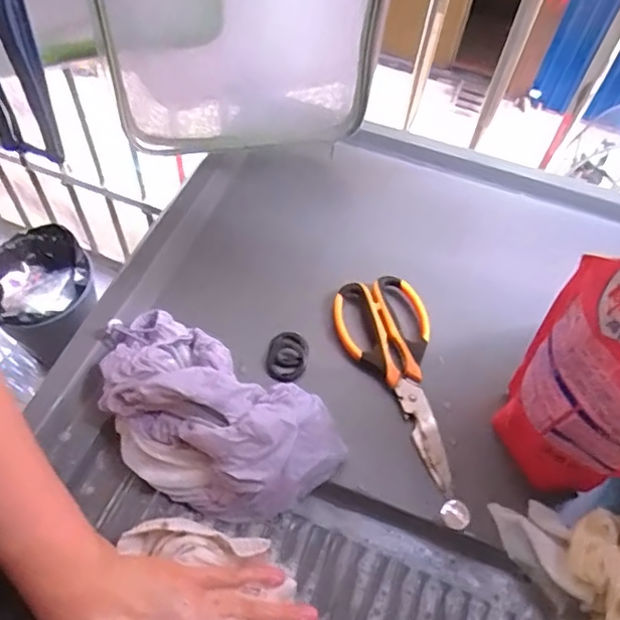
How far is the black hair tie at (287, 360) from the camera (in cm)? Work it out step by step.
Edges: (286, 331), (286, 382)
Actual span across the line of sight ≈ 4.6 cm
Span in pixels = 382 - 331 = 51 px
Focal length ≈ 580 px
Distance from the camera = focal length · actual span / span in pixels = 580 · 4.6 / 51 = 52.3 cm
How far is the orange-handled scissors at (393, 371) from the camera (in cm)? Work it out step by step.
Edges: (332, 303), (452, 479)
Actual span across the line of sight ≈ 19.0 cm
Span in pixels = √((452 - 332)² + (479 - 303)²) = 213 px
Distance from the camera = focal length · actual span / span in pixels = 580 · 19.0 / 213 = 51.7 cm
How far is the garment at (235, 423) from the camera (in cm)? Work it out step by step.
Edges: (105, 330), (340, 465)
Actual span across the line of sight ≈ 21.3 cm
Span in pixels = √((340 - 105)² + (465 - 330)²) = 271 px
Distance from the camera = focal length · actual span / span in pixels = 580 · 21.3 / 271 = 45.6 cm
